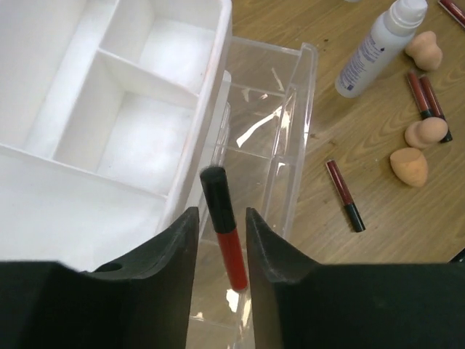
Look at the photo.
Seen from the wrist camera, the bottle near 393,30 is offset from the fingertips by 168mm right.
The gap from the gripper tips to the black cap near 213,179 is around 32mm.
The axial distance from the jaws to the bottle near 393,30 is 217mm.
